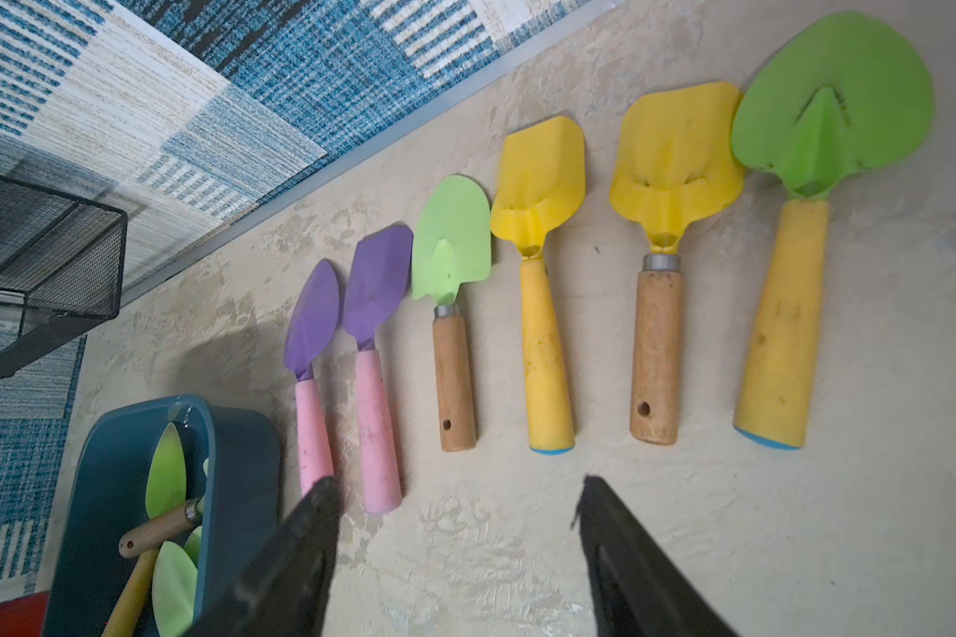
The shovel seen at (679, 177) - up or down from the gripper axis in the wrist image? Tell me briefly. Direction: up.
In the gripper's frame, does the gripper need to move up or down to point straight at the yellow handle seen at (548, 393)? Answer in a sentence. Go down.
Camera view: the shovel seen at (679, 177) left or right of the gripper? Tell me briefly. Right, I think.
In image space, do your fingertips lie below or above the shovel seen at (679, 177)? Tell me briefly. In the picture, the fingertips are below the shovel seen at (679, 177).
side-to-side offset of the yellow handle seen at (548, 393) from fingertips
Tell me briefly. Best guess: 47 millimetres right.
